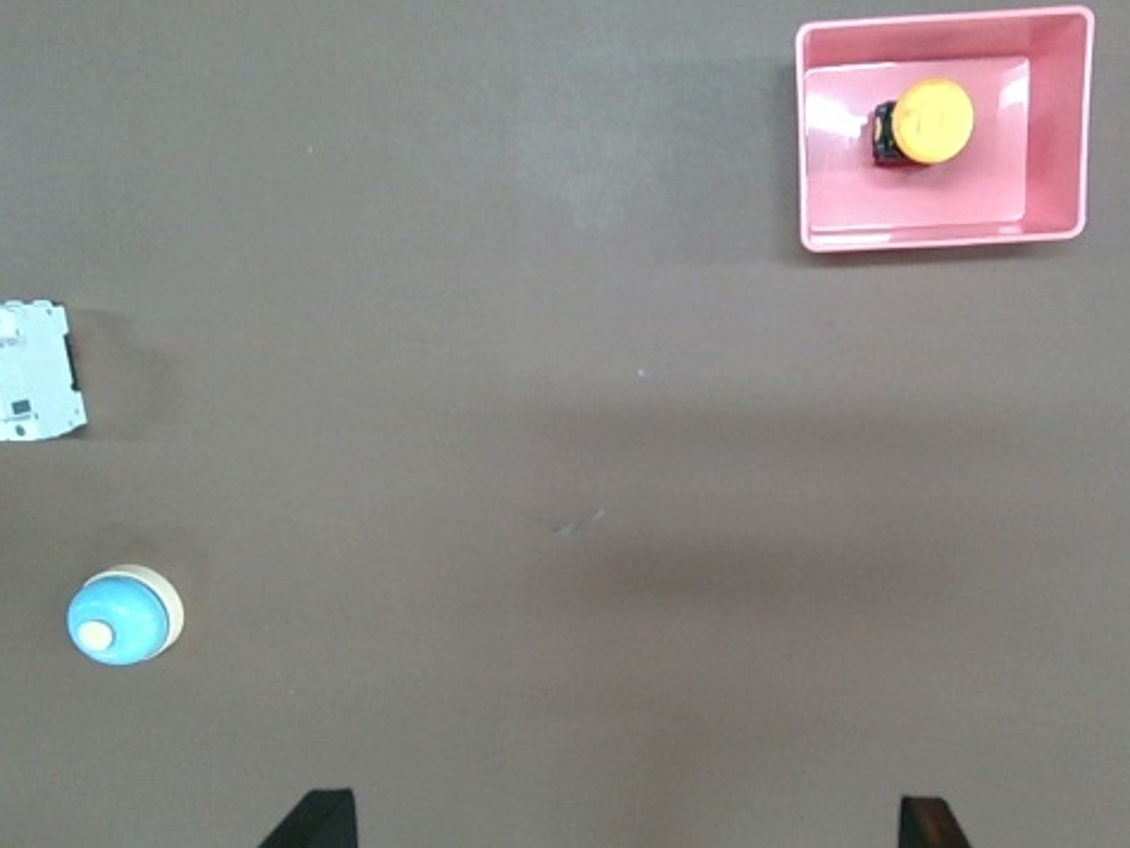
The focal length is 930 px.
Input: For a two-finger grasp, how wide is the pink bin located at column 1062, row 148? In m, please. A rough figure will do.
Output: 0.15 meters.
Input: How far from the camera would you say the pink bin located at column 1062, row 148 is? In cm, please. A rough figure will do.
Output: 48 centimeters.
